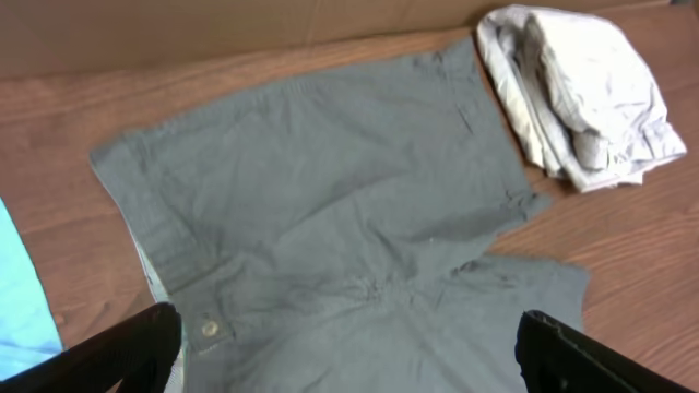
* **the brown cardboard wall located at (218,26) → point (87,164) length:** 20.6 cm.
* **depth reading for the brown cardboard wall located at (218,26):** 38.7 cm.
* **point (470,212) depth value:** 48.7 cm.
* **point (87,164) distance from viewpoint:** 37.9 cm.
* **point (426,317) distance from lens:** 43.9 cm.
* **point (205,233) distance from viewpoint:** 39.5 cm.
